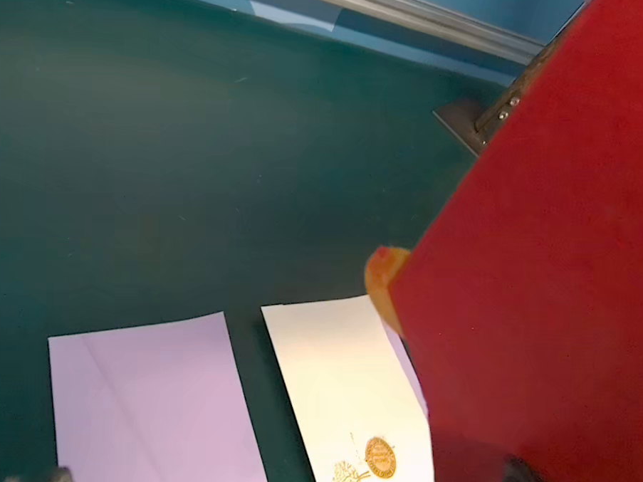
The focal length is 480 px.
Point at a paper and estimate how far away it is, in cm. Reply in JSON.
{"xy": [361, 416], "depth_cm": 32.8}
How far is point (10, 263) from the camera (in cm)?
28.6
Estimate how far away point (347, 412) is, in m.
0.325
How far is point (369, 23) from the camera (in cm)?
64.7
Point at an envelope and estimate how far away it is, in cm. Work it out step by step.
Location: (157, 446)
Endpoints: (69, 468), (257, 451)
Span in pixels = √((257 − 69)² + (468 − 451)²) = 189 px
Actual span ≈ 10.3 cm
Distance from the camera = focal length × actual span / span in pixels = 480 × 10.3 / 189 = 26.2 cm
